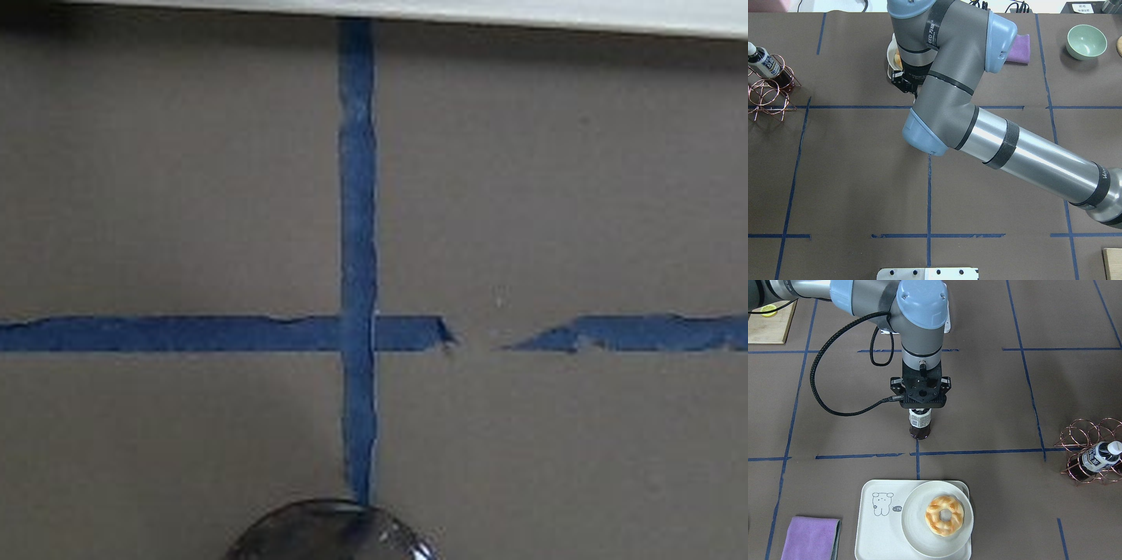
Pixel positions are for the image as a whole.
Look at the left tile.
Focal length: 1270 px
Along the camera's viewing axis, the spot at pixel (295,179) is 34.8 centimetres out.
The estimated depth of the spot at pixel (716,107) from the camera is 35.9 centimetres.
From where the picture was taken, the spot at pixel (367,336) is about 34.9 centimetres away.
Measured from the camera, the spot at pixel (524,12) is 35.0 centimetres away.
